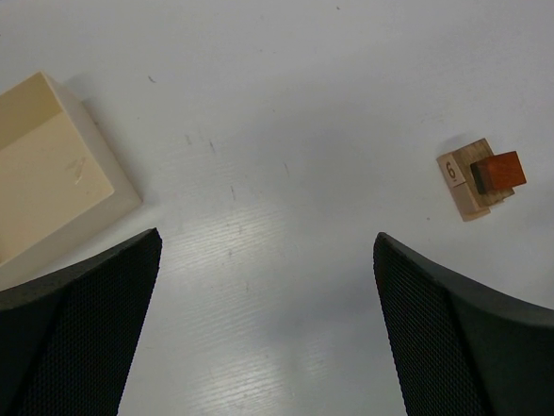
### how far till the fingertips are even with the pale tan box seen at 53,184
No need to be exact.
Roughly 18 centimetres.

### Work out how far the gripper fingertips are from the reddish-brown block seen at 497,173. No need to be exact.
Roughly 26 centimetres.

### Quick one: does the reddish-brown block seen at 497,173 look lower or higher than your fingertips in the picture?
Higher.

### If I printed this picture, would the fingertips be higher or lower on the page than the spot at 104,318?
Higher.

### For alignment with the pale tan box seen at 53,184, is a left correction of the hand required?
Yes.

